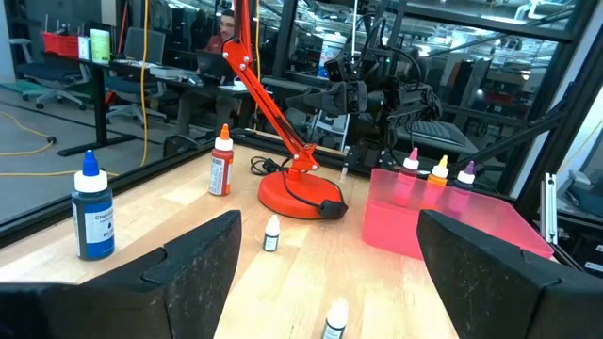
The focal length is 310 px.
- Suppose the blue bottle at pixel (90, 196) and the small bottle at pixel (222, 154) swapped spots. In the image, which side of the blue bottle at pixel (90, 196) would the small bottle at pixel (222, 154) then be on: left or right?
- left
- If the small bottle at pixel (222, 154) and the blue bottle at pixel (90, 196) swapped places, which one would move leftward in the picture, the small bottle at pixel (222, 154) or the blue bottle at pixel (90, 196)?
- the small bottle
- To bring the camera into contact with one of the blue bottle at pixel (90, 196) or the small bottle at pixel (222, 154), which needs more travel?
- the small bottle
